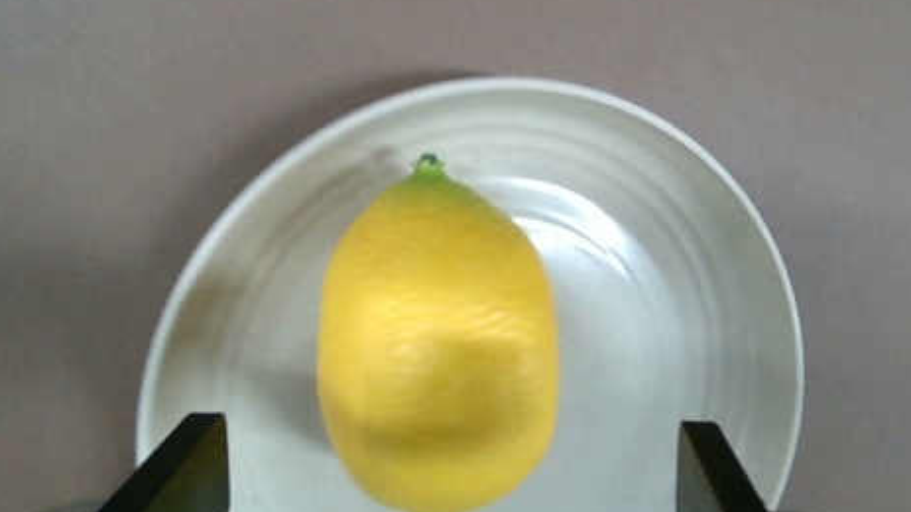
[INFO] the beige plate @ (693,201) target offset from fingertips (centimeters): 6.9 right / 4.6 up / 7.3 forward
